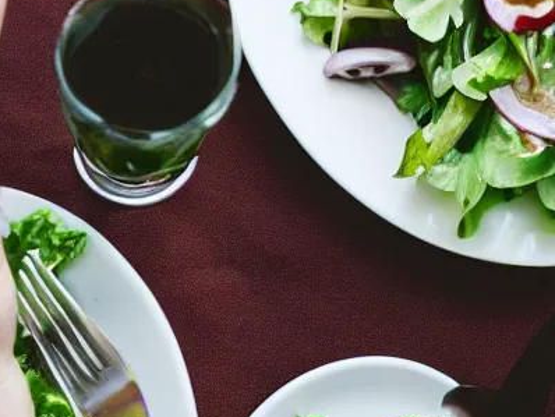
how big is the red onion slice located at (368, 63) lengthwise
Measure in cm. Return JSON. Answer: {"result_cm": 3.8}
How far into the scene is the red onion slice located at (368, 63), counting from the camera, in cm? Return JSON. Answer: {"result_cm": 72.2}
